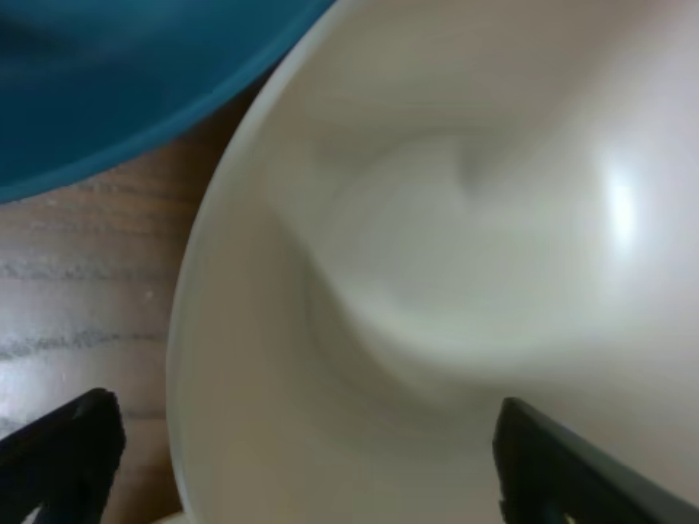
How much more forward travel do the fingers need to be level with the white bowl at (482, 233)? In cm, please.
7.3 centimetres
Do I correct left or right to get aligned with the white bowl at (482, 233)?
right
